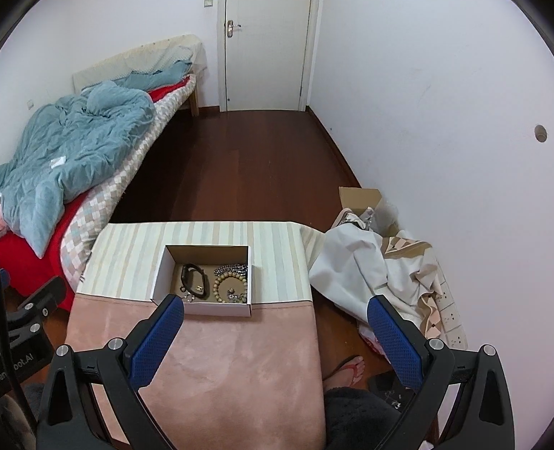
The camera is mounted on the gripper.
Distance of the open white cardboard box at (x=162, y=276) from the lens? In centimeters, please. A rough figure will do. 38
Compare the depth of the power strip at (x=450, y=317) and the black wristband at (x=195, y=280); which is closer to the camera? black wristband
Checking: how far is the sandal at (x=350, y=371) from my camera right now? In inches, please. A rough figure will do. 25
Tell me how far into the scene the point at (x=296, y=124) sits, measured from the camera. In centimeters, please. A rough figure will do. 203
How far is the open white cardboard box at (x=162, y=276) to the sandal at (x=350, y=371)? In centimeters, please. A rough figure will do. 70
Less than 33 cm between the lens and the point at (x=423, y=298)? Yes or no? No.
